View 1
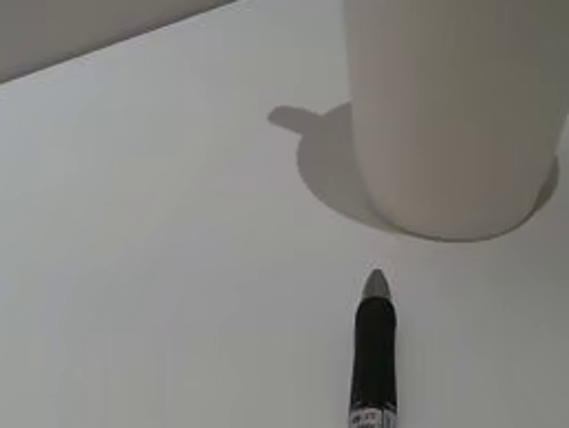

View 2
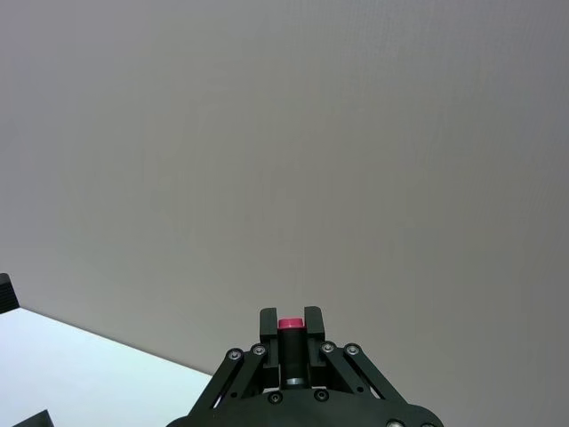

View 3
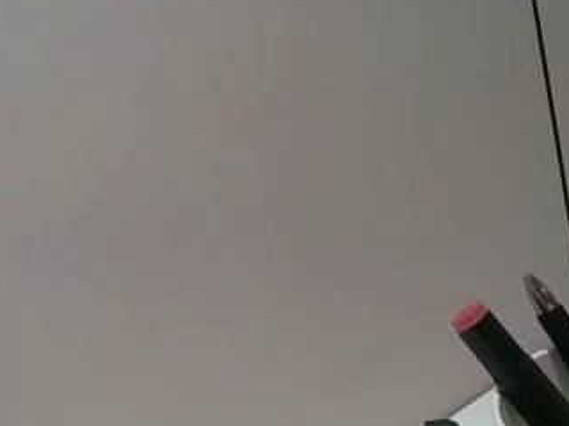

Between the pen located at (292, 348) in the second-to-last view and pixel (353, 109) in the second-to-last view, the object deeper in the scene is pixel (353, 109) in the second-to-last view.
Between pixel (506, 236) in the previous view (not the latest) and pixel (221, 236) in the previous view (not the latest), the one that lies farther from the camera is pixel (221, 236) in the previous view (not the latest).
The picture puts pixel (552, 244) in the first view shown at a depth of 28.4 centimetres.
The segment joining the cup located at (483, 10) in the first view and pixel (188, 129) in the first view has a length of 15.0 centimetres.
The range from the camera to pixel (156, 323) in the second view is 38.1 centimetres.
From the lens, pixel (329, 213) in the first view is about 29.9 centimetres away.
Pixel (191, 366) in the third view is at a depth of 35.3 centimetres.
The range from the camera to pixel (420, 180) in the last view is 41.6 centimetres.
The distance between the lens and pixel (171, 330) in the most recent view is 34.5 centimetres.
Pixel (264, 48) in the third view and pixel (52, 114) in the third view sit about 11.0 centimetres from each other.
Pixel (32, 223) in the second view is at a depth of 39.7 centimetres.
